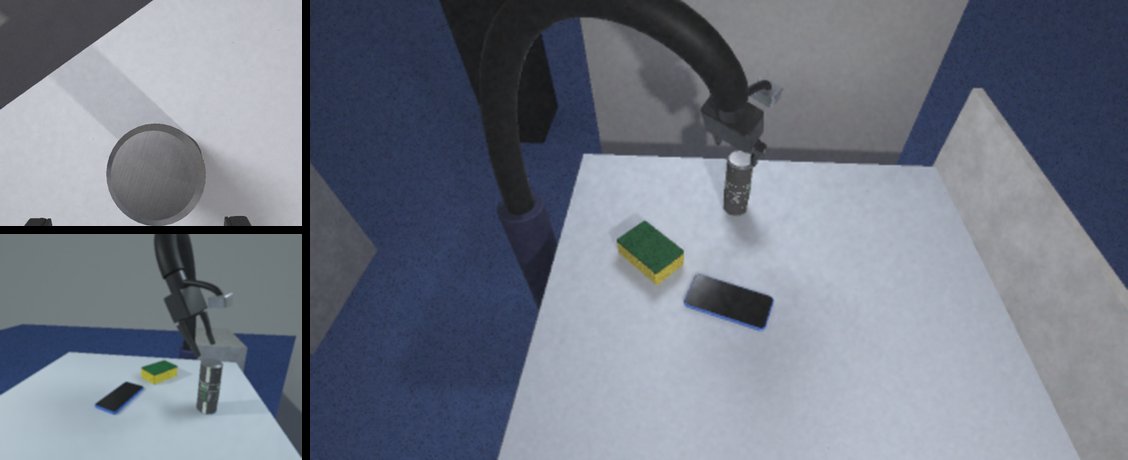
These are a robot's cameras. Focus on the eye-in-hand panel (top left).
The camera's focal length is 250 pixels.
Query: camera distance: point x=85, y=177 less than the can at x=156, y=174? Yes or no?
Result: No.
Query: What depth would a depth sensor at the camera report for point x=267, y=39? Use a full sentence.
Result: The distance between the lens and point x=267, y=39 is 25.7 centimetres.
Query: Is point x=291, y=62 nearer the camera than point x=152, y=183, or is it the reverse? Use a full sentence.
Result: Comparing how far point x=291, y=62 and point x=152, y=183 are from the camera, the nearer is point x=152, y=183.
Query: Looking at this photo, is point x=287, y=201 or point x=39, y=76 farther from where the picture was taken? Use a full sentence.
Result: Of point x=287, y=201 and point x=39, y=76, the camera is farther from point x=39, y=76.
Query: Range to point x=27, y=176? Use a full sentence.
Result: The distance from the camera to point x=27, y=176 is 28.9 centimetres.
